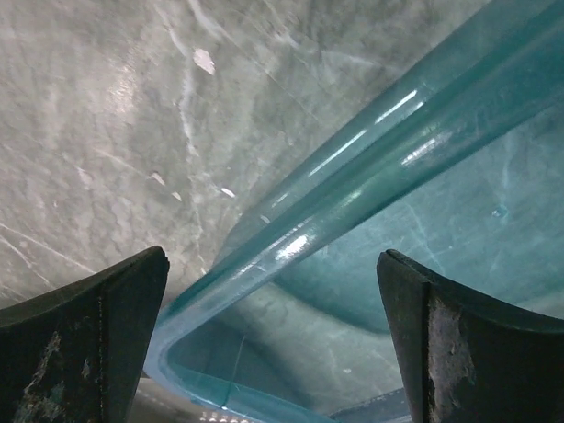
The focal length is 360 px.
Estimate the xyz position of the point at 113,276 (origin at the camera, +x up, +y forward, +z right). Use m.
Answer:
(-0.019, 0.104, -0.049)

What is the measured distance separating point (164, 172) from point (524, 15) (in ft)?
0.569

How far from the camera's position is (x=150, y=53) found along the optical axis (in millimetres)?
151

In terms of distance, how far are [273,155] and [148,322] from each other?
97 millimetres

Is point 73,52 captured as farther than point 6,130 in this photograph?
No

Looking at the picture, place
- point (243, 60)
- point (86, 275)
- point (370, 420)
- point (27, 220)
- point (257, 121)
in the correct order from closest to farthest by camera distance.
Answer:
1. point (243, 60)
2. point (257, 121)
3. point (27, 220)
4. point (86, 275)
5. point (370, 420)

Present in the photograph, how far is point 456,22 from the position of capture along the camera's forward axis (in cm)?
13.0

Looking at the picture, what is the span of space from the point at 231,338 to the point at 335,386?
0.563 feet

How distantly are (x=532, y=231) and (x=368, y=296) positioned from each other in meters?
0.115

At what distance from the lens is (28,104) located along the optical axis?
0.176 metres

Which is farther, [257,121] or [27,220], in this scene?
[27,220]

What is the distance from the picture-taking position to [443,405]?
9.1 cm

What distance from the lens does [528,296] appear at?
0.812 feet

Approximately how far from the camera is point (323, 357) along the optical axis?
0.356m

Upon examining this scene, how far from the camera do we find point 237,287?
13.6 centimetres

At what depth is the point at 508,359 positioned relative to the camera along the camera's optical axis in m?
0.066

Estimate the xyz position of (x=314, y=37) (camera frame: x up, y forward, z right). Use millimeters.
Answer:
(68, 140, 13)

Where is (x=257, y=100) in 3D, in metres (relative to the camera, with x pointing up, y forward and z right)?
(0.050, 0.162, -0.011)

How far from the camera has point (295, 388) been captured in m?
0.431

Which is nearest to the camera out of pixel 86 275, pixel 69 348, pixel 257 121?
pixel 69 348

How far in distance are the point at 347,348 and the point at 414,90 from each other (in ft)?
0.845

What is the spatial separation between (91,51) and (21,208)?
13.8 centimetres
